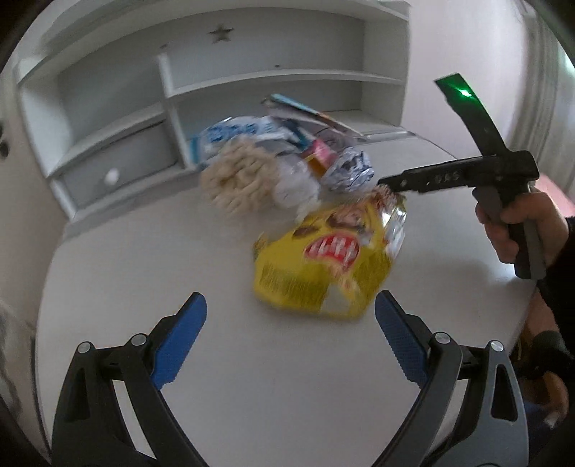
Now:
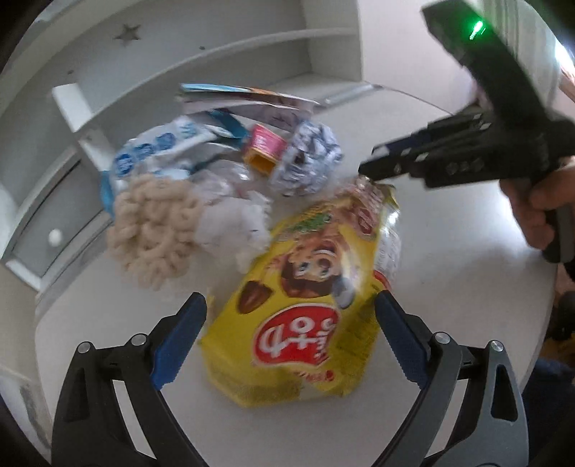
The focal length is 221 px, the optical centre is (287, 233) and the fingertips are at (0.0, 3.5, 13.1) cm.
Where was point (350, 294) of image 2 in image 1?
[367, 239]
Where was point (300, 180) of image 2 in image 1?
[344, 180]
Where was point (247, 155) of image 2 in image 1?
[307, 157]
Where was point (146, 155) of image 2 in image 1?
[234, 133]
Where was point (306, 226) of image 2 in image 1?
[345, 202]
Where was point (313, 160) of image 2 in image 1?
[353, 171]
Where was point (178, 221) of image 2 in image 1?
[265, 175]
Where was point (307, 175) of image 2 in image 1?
[348, 179]
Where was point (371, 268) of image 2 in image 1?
[382, 235]
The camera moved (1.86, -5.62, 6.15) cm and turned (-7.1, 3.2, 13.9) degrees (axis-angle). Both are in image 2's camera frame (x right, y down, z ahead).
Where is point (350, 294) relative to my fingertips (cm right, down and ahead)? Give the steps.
Match in image 1: (367, 239)
Lens distortion: small
Corrected for the turn = (367, 239) rotated by (7.1, -3.2, -13.9) degrees = (350, 194)
Shift in y = 194 - 294 = -100 px
Pixels from centre = 194 - 233 = -39 px
Depth = (focal length × move down - pixels from centre × move ahead) / shift = (221 × (-5.62) - (-39) × 6.15) / (-100) = (-1242.02 - (-239.85)) / (-100) = -1002.17 / (-100) = 10.0 cm
Right of the camera ≈ 3.0 cm
Down from the camera ≈ 2.9 cm
Offset = (right, down, depth) - fingertips = (3.0, 2.9, 10.0) - (0.0, 3.5, 13.1) = (3.0, -0.6, -3.1) cm
Between the fingers? maybe
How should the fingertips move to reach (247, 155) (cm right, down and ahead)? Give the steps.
Match in image 1: (307, 157)
Lens distortion: small
Corrected for the turn = (307, 157) rotated by (7.1, -3.2, -13.9) degrees = (272, 124)
Shift in y = 124 - 155 = -31 px
Pixels from centre = 124 - 233 = -109 px
Depth = (focal length × move down - pixels from centre × move ahead) / shift = (221 × (-5.62) - (-109) × 6.15) / (-31) = (-1242.02 - (-670.35)) / (-31) = -571.67 / (-31) = 18.4 cm
Right of the camera ≈ -3.6 cm
Down from the camera ≈ -6.9 cm
Offset = (right, down, depth) - fingertips = (-3.6, -6.9, 18.4) - (0.0, 3.5, 13.1) = (-3.6, -10.4, 5.3) cm
Between the fingers? no
